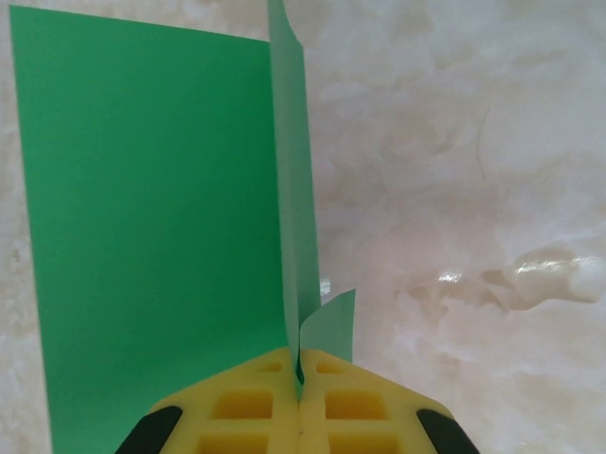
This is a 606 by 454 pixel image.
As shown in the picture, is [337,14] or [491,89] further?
[337,14]

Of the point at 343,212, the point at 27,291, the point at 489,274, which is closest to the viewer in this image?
the point at 489,274

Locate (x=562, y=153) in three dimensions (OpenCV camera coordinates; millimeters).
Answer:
(120, -34, 176)

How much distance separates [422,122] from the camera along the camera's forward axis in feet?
0.664

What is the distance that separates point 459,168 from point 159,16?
247 mm

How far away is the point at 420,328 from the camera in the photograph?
0.198m

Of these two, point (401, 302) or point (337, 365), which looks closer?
point (337, 365)

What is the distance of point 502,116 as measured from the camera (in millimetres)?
187

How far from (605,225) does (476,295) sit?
6.2 cm

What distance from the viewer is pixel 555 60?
179 mm

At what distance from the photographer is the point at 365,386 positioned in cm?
7.1

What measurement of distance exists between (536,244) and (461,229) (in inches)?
1.33

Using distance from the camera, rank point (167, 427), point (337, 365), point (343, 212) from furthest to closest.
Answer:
point (343, 212) → point (337, 365) → point (167, 427)

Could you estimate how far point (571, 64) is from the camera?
0.578 ft

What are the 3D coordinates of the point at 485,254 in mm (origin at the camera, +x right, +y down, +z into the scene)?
(90, 14, 187)

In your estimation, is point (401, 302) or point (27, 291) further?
point (27, 291)

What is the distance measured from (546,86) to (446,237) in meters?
0.085

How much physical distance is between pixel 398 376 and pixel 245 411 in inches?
5.88

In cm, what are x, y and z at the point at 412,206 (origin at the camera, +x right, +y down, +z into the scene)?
(5.8, -1.1, 20.2)

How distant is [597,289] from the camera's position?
0.550 ft

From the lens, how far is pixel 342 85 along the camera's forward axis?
222 millimetres

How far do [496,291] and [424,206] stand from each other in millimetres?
54

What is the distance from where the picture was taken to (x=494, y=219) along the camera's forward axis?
186 millimetres
